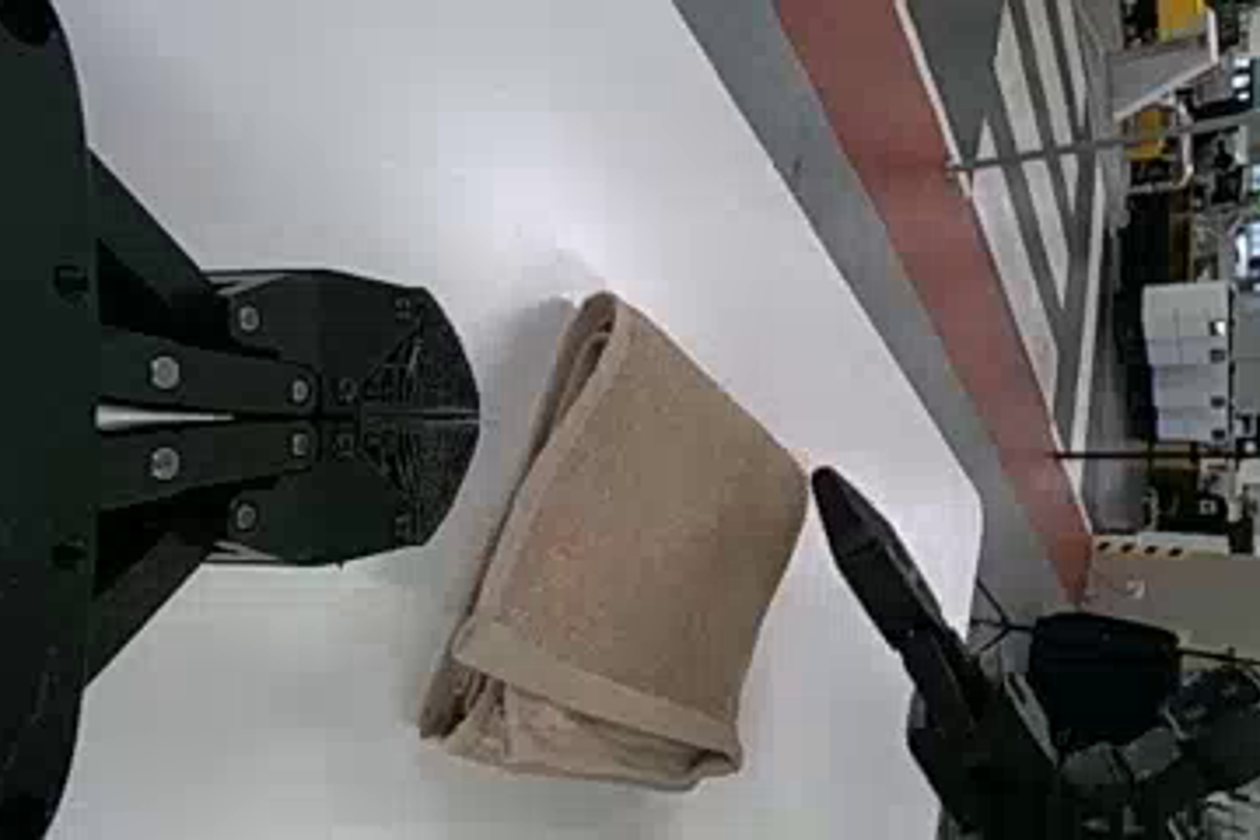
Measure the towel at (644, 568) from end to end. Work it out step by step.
Physical size: about 19.1 cm
Edges: (566, 774), (716, 382)
Size in pixels = sqrt((716 - 566)^2 + (774 - 382)^2) = 420 px
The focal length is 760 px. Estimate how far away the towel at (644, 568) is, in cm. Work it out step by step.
Depth = focal length * physical size / size in pixels = 760 * 19.1 / 420 = 34.6 cm
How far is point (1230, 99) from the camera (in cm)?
794.6
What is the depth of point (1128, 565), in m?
5.823
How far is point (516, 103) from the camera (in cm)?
32.9
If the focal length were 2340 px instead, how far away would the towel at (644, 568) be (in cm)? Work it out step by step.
Depth = focal length * physical size / size in pixels = 2340 * 19.1 / 420 = 106.4 cm
